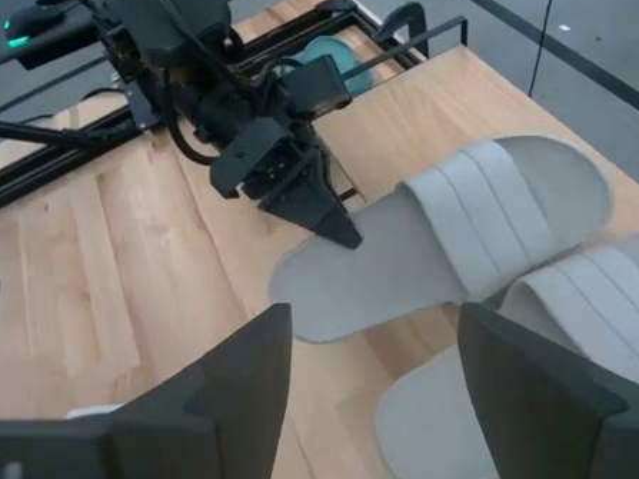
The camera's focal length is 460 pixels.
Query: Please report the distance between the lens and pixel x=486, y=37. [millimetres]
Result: 1975
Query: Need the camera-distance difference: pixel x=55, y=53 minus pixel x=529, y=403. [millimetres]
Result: 912
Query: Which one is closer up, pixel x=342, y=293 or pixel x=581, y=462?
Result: pixel x=581, y=462
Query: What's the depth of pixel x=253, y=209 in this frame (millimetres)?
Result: 651
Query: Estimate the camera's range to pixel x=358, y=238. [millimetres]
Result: 343
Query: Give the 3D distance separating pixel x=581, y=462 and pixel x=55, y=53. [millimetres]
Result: 1174
